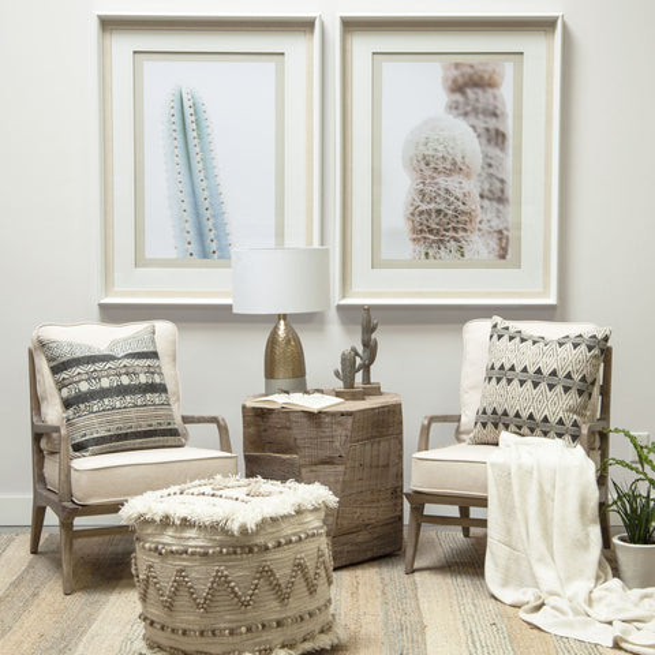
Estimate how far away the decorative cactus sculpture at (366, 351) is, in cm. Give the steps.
Edge pixels: (367, 305), (364, 387)
True span ≈ 31.9 cm
Span in the image = √((367 − 364)² + (387 − 305)²) = 82 px
Focal length ≈ 970 px
Distance = focal length × true span ÷ span in the image = 970 × 31.9 ÷ 82 = 377.4 cm
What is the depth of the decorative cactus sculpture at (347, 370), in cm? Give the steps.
Edge pixels: (355, 347), (341, 388)
True span ≈ 16.2 cm
Span in the image = √((355 − 341)² + (388 − 347)²) = 43 px
Distance = focal length × true span ÷ span in the image = 970 × 16.2 ÷ 43 = 365.4 cm
